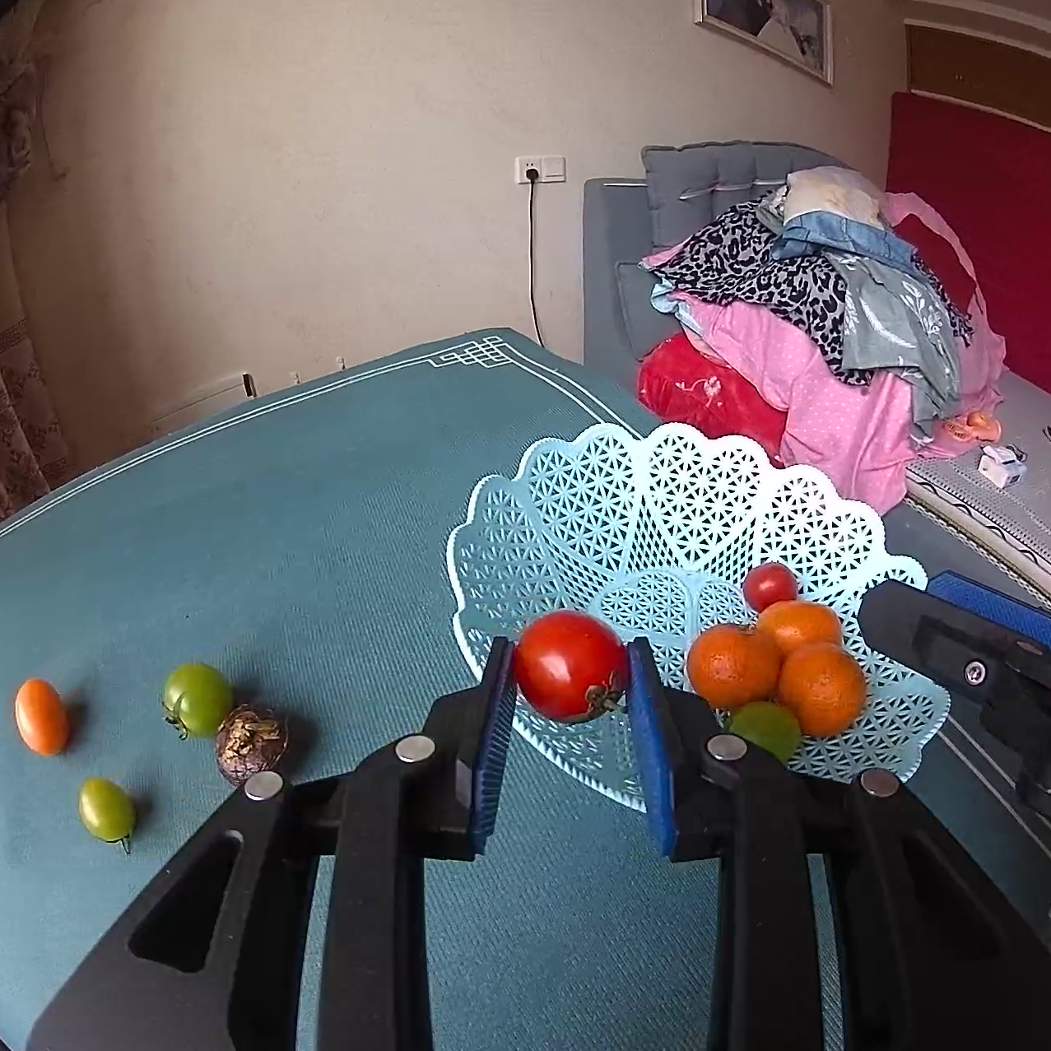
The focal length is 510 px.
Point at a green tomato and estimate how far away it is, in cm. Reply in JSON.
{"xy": [196, 698], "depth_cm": 16.7}
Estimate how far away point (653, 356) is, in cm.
151.6
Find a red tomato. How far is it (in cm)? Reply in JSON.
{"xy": [570, 665], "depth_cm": 10.8}
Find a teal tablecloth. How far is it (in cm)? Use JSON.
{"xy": [260, 523], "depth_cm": 29.4}
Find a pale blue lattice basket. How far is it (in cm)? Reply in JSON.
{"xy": [573, 498], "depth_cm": 25.9}
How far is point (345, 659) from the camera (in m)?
0.22
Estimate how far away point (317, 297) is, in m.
1.15
